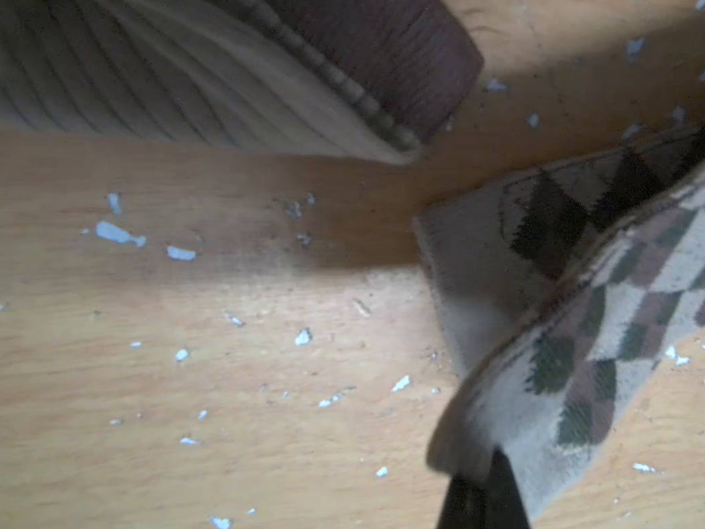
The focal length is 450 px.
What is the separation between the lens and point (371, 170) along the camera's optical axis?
0.127 meters

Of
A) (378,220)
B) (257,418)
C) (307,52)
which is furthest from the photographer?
(257,418)

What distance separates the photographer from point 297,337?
0.149 metres

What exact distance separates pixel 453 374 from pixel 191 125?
0.348ft

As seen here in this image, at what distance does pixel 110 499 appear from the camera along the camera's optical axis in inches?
6.82

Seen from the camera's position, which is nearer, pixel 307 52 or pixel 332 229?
pixel 307 52

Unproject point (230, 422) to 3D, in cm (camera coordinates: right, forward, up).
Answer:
(-3.5, 16.2, -4.5)

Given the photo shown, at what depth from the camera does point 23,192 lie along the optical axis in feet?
0.427

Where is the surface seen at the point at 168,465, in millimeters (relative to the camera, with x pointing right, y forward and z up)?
(-54, 168, -58)

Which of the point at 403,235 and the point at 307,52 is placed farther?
the point at 403,235

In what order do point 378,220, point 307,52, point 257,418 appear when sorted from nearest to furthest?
point 307,52
point 378,220
point 257,418

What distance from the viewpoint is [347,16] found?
4.26 inches

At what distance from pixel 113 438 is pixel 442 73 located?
14.0 centimetres

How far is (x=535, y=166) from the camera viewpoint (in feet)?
0.411

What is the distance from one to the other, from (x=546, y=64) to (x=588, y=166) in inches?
1.24

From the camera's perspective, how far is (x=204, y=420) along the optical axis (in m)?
0.161

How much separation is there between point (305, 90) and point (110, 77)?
0.042 metres

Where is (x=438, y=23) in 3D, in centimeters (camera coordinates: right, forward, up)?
(2.1, 10.7, 5.7)

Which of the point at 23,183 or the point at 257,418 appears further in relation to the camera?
the point at 257,418

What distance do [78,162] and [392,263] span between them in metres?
0.081

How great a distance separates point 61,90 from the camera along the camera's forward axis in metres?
0.112

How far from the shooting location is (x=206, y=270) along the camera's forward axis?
13.9 centimetres

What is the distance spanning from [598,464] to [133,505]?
168mm
